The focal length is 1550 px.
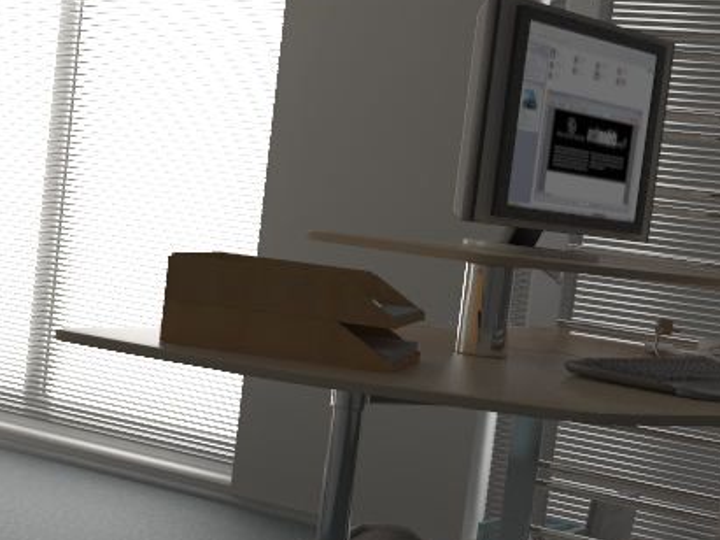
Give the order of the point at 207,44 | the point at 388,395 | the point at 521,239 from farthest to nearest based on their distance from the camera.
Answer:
the point at 207,44, the point at 521,239, the point at 388,395

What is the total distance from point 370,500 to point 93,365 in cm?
127

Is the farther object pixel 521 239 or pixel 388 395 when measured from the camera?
pixel 521 239

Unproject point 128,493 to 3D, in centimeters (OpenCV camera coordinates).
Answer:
(-69, 67, 465)

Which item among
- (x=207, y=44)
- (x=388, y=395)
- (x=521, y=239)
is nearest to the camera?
(x=388, y=395)

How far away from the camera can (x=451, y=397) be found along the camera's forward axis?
1.83 metres

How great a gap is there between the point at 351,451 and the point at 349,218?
256 centimetres

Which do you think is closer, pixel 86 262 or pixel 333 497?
pixel 333 497

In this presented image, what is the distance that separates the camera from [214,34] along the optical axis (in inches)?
196

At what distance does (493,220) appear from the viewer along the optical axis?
8.50ft

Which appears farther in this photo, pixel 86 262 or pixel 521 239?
pixel 86 262

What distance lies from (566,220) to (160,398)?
2.62 metres

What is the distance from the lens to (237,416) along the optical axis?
490 cm

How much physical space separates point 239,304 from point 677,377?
629 millimetres

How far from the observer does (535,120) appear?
103 inches

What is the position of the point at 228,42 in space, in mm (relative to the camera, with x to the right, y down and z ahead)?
(-411, -710, 4960)

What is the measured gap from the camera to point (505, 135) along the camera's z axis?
2.57 metres

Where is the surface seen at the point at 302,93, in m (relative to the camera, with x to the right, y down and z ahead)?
(-0.17, -0.51, 4.58)

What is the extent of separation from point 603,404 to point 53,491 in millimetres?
2936

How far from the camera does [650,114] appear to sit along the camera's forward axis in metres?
2.85

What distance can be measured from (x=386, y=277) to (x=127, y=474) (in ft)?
3.65

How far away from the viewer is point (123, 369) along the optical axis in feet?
16.4

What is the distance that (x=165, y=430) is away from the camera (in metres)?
4.90
